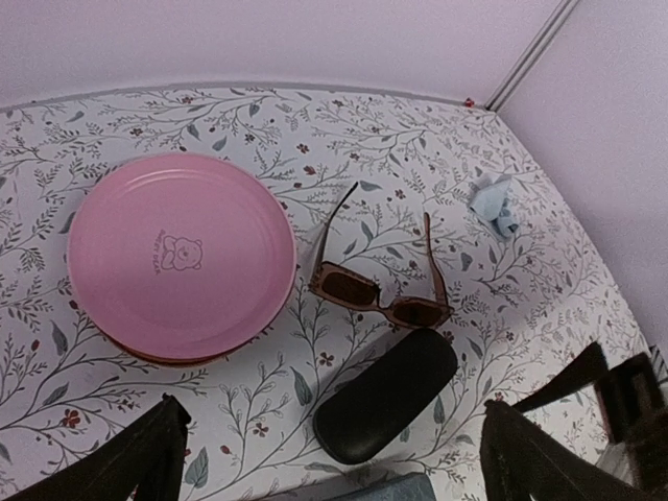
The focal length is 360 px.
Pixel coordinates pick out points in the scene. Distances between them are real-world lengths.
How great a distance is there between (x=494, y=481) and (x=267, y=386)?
8.84 inches

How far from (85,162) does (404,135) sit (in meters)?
0.468

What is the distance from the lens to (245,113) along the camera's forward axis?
45.4 cm

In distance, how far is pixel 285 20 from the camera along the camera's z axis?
1.464ft

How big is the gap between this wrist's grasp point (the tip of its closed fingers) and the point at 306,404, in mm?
204

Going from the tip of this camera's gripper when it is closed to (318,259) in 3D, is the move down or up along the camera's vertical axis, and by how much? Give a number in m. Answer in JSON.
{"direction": "up", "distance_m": 0.037}

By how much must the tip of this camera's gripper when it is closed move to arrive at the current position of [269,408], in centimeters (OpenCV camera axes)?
(-5.0, 8.1, 17.3)

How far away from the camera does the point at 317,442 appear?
0.863 feet

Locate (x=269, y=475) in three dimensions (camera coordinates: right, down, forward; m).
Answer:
(-0.048, 0.179, 0.235)

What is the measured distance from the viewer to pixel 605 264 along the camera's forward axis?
64.2 centimetres

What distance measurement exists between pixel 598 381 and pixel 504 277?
0.952ft

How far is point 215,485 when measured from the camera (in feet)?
0.710

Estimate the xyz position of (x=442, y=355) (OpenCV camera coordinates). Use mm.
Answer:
(105, 104, 316)

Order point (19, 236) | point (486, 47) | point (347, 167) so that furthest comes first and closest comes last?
point (486, 47) → point (347, 167) → point (19, 236)

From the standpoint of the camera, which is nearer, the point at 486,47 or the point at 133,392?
the point at 133,392

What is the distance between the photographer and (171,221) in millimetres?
305

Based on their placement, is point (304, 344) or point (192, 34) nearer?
point (304, 344)

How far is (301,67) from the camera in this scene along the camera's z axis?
53.3 centimetres

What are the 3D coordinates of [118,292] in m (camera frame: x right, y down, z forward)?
(-0.172, 0.038, 0.252)

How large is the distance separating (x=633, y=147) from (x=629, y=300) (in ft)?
1.091

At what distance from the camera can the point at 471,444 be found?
1.001 feet

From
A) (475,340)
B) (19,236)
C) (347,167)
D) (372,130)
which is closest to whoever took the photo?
(19,236)

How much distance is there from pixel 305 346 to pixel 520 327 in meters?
0.295

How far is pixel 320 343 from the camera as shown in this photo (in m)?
0.315

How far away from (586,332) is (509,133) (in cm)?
51.6

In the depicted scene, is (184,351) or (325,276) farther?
(325,276)

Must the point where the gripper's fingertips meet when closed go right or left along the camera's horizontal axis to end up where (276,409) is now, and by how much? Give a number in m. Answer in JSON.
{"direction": "left", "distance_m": 0.045}
